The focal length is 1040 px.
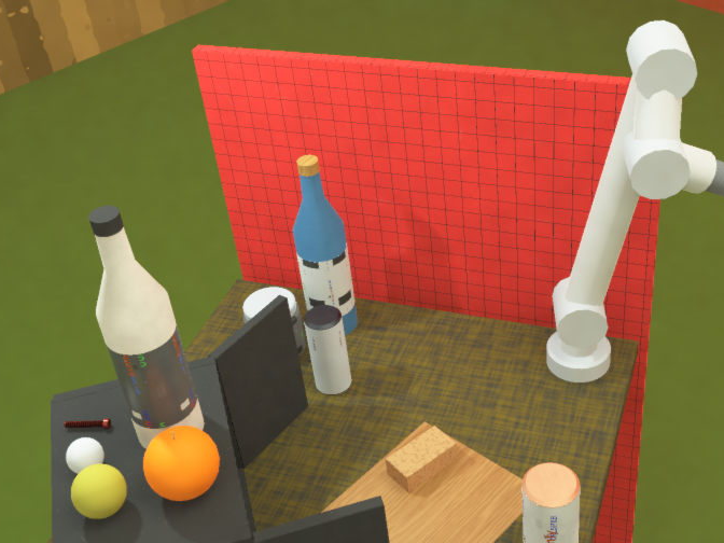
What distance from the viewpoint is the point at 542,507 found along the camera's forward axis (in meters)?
1.17

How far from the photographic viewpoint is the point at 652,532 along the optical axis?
6.671 ft

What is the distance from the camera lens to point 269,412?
1422 millimetres

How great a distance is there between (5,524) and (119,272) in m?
1.41

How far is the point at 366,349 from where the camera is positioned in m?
1.58

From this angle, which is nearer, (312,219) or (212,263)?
(312,219)

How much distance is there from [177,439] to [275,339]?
1.038ft

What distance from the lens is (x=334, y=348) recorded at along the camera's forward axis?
1.46 metres

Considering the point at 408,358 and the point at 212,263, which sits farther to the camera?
the point at 212,263

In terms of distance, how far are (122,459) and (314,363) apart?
1.246ft

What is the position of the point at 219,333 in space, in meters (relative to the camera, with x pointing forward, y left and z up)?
(1.653, 0.227, -0.098)

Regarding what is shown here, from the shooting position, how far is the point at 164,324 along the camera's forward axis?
1083 millimetres

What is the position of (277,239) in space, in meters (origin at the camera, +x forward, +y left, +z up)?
(1.721, 0.140, 0.053)

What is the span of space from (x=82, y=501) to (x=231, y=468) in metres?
0.16

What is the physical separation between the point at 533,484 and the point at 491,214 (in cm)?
47.7

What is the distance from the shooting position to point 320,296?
156.4 cm

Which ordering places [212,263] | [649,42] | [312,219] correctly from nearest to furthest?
[649,42] → [312,219] → [212,263]

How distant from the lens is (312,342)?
1.45 m

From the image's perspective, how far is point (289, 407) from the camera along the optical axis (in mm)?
1458

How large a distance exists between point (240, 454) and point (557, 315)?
0.47 m

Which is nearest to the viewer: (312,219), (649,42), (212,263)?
(649,42)

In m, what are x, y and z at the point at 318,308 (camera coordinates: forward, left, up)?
(1.463, 0.061, -0.052)
